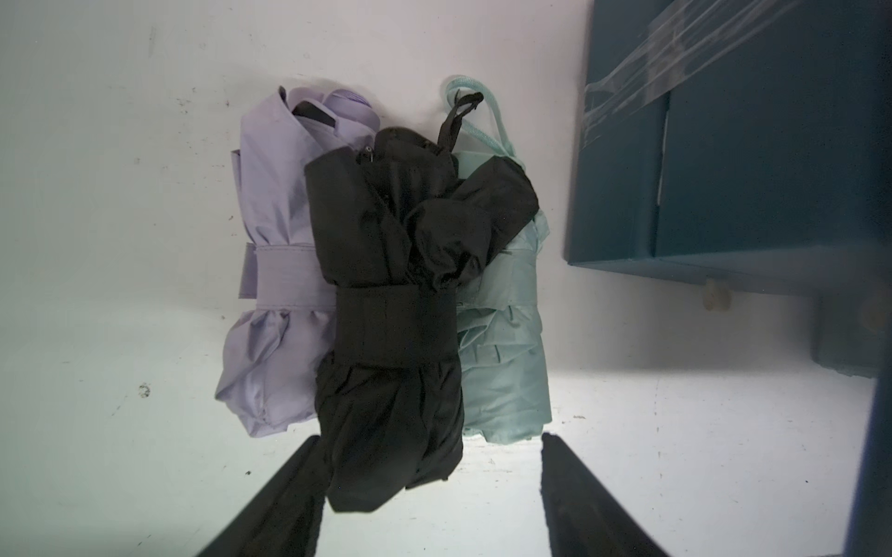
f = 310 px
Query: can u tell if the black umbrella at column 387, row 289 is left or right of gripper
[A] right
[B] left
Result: B
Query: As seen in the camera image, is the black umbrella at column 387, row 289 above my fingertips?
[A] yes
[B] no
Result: A
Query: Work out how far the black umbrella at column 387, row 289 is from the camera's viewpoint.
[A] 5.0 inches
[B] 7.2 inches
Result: A
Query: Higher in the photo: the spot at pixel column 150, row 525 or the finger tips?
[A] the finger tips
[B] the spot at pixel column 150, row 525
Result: A
